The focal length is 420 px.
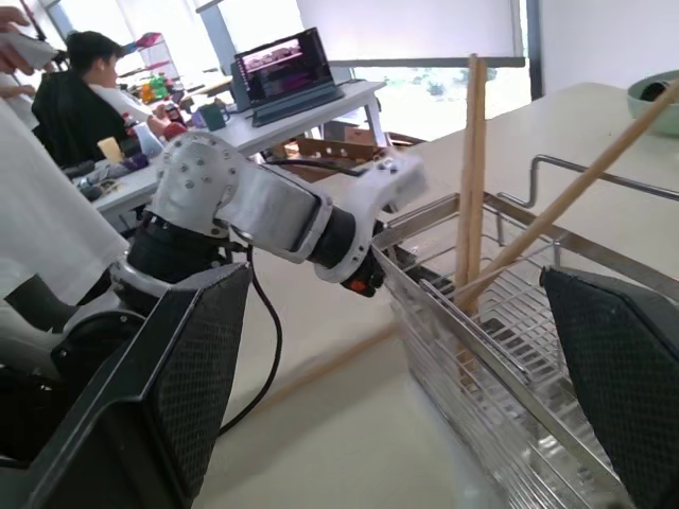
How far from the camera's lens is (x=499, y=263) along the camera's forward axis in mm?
250

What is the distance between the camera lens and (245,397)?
36.9 centimetres

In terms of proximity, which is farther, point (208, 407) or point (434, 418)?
point (434, 418)

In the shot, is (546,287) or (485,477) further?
(485,477)

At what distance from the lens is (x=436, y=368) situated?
28.4 cm

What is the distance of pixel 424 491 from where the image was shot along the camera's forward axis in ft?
0.87

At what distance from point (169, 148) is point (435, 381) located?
0.808 ft

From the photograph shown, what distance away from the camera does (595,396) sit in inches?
3.11

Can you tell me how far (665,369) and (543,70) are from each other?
1.19 metres

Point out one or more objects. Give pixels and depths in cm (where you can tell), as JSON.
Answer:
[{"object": "laptop", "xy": [288, 64], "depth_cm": 131.6}, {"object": "person", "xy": [74, 80]}]

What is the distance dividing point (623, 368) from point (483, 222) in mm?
243

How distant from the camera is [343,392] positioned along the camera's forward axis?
34.6 cm

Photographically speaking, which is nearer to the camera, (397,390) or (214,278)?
(214,278)

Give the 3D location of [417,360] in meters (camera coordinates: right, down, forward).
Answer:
(0.064, 0.080, 0.313)

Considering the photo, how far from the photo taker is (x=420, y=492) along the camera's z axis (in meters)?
0.27

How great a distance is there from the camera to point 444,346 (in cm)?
24.7

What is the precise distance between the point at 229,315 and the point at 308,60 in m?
1.39

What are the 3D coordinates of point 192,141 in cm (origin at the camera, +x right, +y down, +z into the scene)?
(-9.2, -7.4, 27.5)
